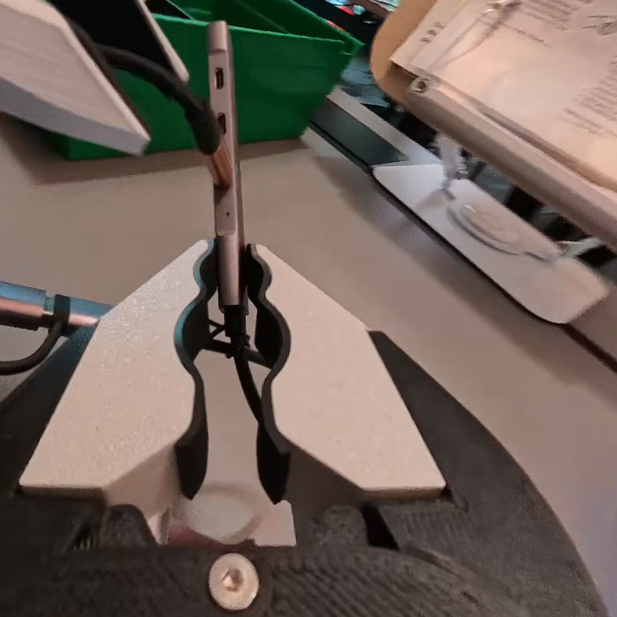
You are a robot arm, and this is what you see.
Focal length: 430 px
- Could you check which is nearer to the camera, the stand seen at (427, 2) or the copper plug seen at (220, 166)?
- the copper plug
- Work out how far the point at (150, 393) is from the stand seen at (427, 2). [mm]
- 416 millimetres
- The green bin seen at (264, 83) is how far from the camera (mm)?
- 341 millimetres
